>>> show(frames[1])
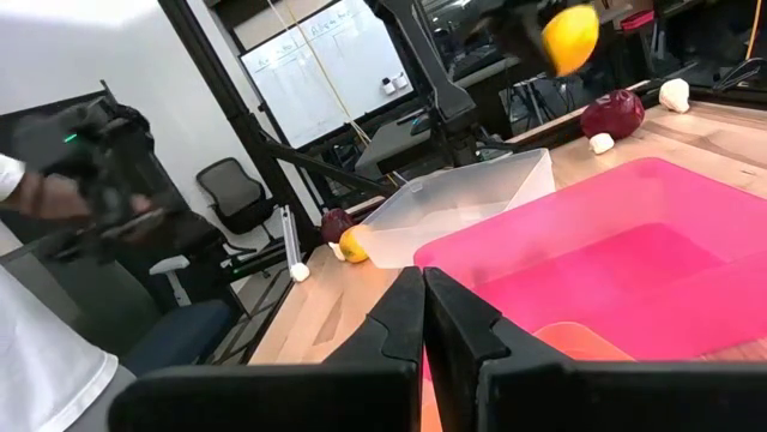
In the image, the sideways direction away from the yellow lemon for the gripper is left.
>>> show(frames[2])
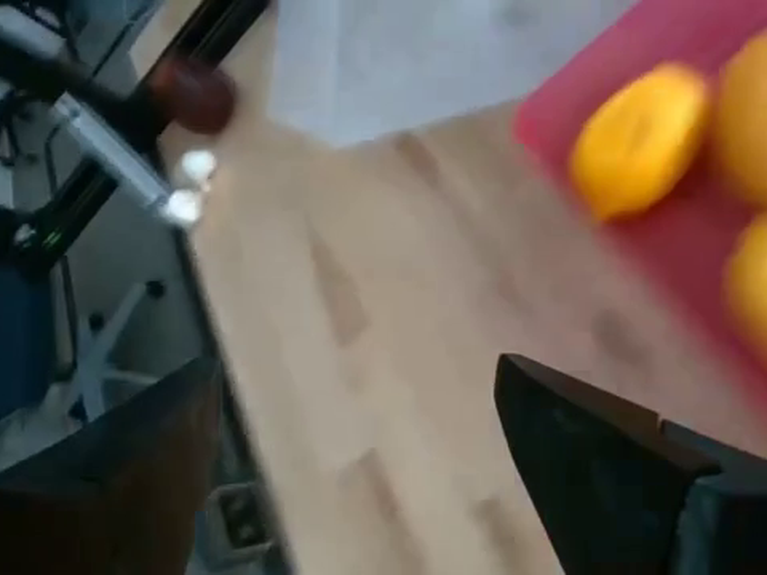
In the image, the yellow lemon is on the right.
